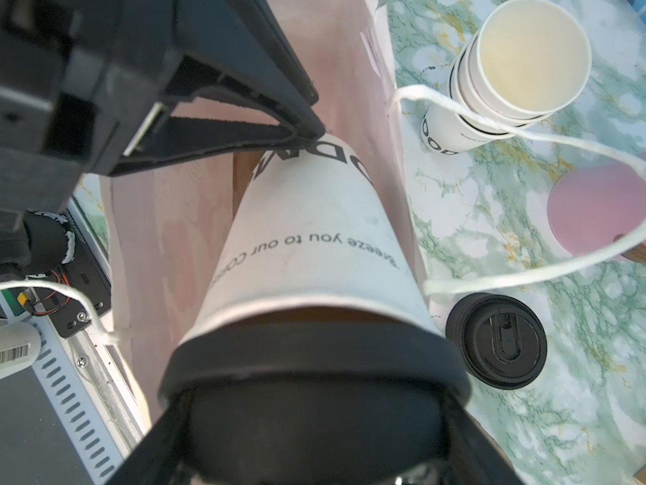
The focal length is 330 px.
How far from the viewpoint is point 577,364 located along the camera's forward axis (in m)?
0.416

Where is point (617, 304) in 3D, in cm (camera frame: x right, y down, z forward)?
(34.8, 6.7, 41.9)

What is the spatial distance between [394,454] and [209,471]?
1.47 inches

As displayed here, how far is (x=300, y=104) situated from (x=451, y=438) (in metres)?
0.097

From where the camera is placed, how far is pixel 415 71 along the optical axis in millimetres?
410

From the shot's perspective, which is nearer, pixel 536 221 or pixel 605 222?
pixel 605 222

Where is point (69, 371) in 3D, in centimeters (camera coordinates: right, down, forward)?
(-29.2, 13.7, 38.0)

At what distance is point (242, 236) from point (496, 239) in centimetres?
38.9

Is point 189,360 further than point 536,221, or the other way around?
point 536,221

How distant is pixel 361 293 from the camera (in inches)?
3.06

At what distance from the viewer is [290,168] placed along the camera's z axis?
4.83 inches

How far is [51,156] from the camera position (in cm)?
6.6

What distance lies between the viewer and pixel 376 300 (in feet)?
0.255

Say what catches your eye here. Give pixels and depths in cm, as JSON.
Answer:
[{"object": "takeout coffee", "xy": [309, 243], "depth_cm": 8.8}]

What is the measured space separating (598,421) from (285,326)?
506 millimetres

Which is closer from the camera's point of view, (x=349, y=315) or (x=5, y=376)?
(x=349, y=315)

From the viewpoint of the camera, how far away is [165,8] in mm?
62

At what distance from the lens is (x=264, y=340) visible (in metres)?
0.067
